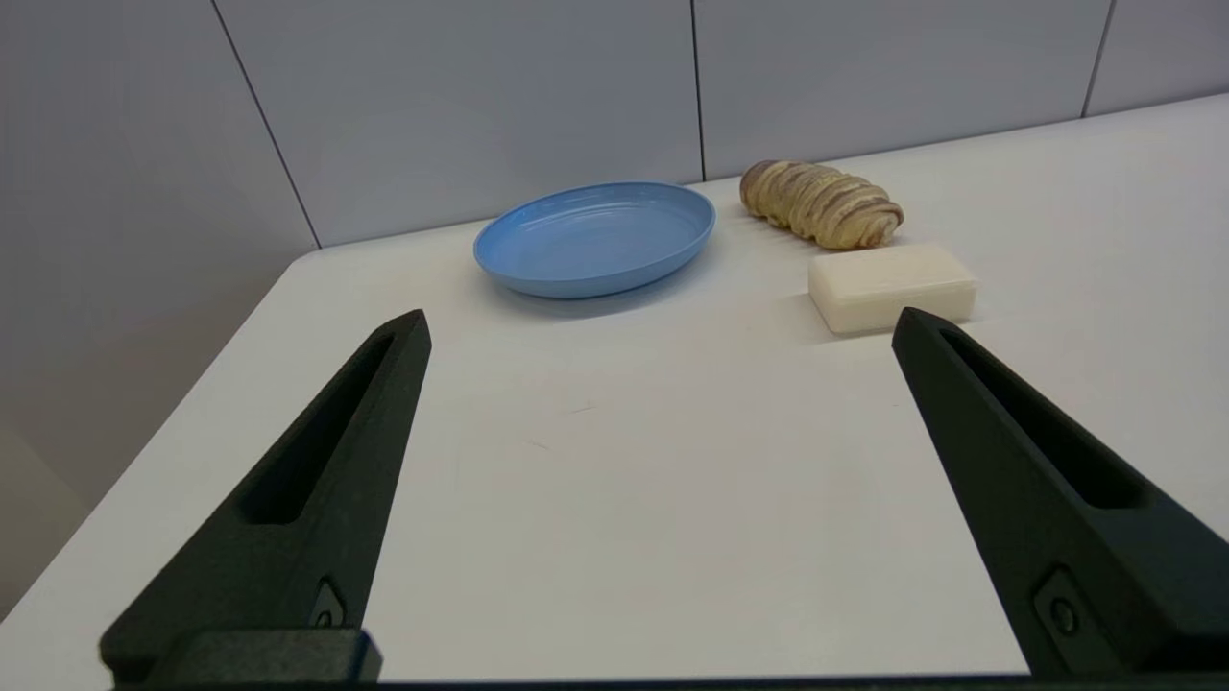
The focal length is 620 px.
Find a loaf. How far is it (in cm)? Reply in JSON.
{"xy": [812, 200], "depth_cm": 47.4}
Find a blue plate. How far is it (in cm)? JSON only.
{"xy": [599, 238], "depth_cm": 54.8}
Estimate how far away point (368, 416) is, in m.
0.088
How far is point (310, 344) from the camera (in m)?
0.474
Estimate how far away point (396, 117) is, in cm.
58.4
